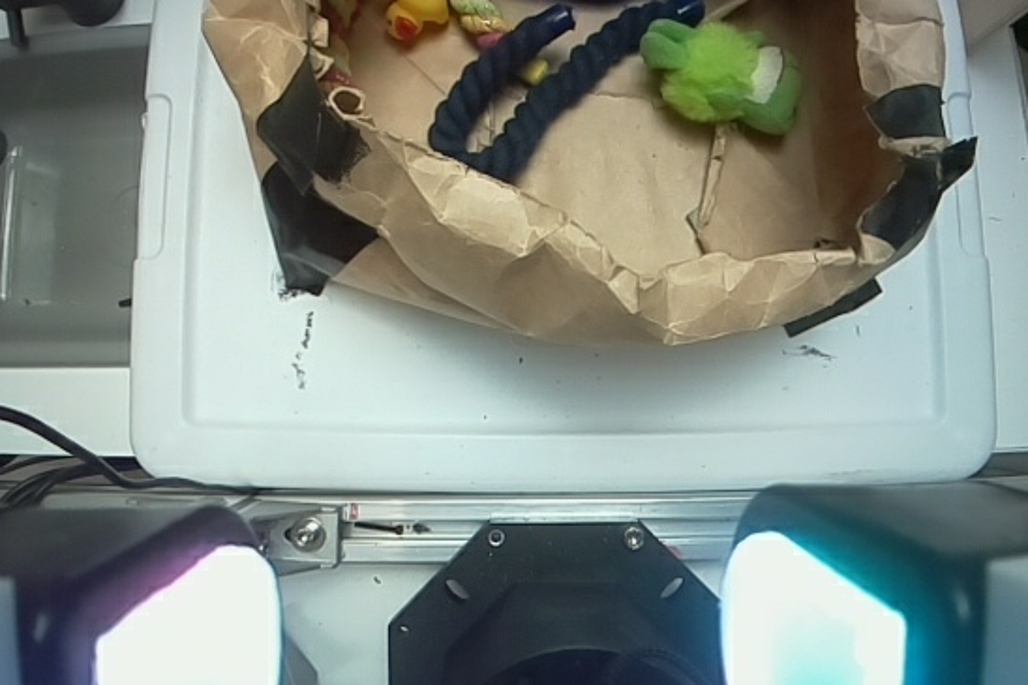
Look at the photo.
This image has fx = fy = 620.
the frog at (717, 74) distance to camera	27 cm
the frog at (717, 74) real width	5 cm
